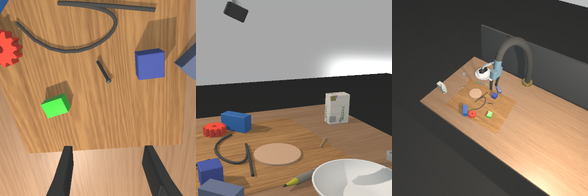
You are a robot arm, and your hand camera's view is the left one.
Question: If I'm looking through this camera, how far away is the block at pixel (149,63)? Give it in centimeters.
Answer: 24.1 centimeters

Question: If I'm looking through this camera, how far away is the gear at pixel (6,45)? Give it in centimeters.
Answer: 26.3 centimeters

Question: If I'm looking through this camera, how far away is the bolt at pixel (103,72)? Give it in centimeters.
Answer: 28.1 centimeters

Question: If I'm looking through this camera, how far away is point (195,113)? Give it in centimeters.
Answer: 30.6 centimeters

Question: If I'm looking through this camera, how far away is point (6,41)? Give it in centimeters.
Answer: 26.0 centimeters

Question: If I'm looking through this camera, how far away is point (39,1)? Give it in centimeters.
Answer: 25.3 centimeters

